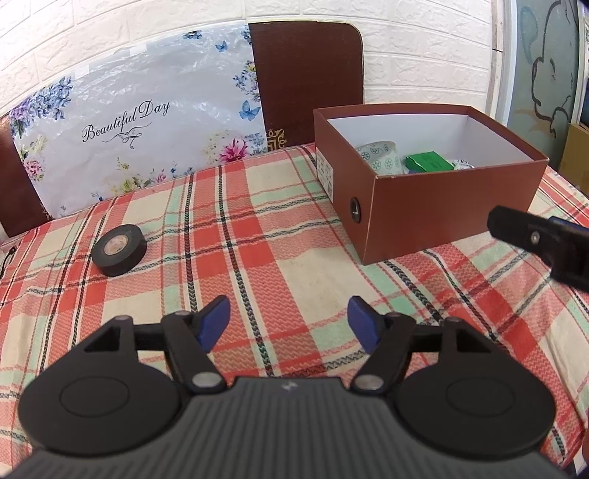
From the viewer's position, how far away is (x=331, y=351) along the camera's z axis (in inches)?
7.95

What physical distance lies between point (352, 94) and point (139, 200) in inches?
17.02

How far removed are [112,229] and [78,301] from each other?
0.367 feet

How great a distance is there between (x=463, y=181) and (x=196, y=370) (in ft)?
0.830

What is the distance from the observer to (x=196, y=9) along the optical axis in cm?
31.5

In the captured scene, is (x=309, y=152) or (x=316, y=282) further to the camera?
(x=309, y=152)

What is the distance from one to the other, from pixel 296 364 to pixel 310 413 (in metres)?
0.157

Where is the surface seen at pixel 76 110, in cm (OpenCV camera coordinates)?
(-35.8, -21.4, 32.5)

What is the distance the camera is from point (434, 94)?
538 mm

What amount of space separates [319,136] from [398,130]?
0.133 meters

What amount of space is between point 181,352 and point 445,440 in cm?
7.1

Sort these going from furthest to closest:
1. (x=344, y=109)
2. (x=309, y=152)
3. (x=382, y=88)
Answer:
(x=382, y=88) → (x=309, y=152) → (x=344, y=109)

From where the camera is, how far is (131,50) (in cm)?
31.0

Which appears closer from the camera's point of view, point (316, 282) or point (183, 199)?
point (316, 282)

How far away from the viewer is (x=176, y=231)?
0.329 metres

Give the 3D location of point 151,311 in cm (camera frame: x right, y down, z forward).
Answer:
(-13.4, 7.3, 24.1)

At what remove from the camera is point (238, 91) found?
1.348ft

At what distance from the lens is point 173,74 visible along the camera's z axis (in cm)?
35.9

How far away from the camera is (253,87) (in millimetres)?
415

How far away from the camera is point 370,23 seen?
1.319ft

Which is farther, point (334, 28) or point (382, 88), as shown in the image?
point (382, 88)

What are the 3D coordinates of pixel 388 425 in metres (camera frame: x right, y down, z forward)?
(0.022, 0.040, 0.046)

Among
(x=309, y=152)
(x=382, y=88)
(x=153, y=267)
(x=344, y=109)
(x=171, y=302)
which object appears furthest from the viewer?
(x=382, y=88)
